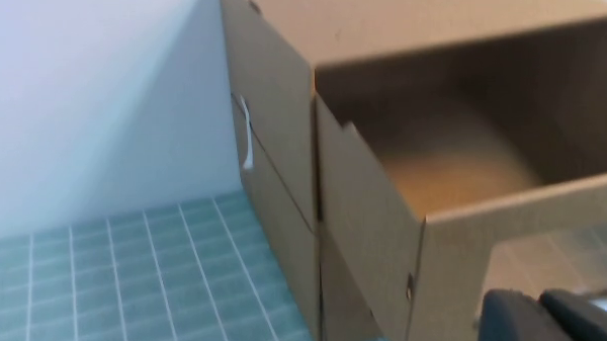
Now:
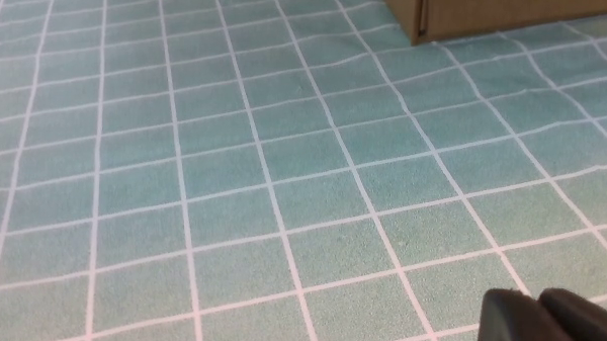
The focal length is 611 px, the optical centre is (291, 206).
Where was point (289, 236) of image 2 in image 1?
out of view
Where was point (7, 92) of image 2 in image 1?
out of view
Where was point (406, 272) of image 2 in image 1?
out of view
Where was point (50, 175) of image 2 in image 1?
out of view
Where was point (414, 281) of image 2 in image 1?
out of view
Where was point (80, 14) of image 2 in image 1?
[55, 325]
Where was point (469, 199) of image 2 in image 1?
out of view
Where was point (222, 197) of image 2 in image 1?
out of view
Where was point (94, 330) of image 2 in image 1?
out of view
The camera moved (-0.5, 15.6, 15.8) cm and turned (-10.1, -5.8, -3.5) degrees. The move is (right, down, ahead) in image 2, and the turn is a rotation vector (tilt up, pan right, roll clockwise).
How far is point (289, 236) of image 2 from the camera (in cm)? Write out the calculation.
Match in image 1: out of view, so can't triangulate
Estimated depth ≈ 30.6 cm
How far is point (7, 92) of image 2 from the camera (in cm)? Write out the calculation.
Match in image 1: out of view, so can't triangulate
Estimated depth ≈ 43.1 cm
